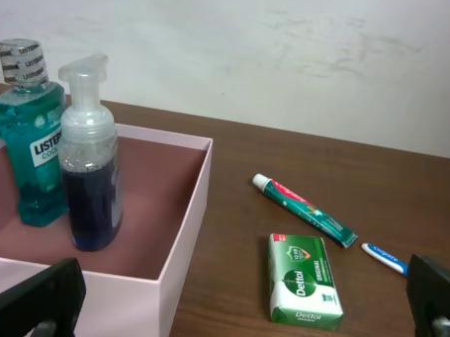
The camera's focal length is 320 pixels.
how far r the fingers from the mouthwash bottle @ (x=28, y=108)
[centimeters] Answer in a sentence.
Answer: The separation between the fingertips and the mouthwash bottle @ (x=28, y=108) measures 25.6 cm.
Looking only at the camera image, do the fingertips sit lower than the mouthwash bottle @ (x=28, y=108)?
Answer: Yes.
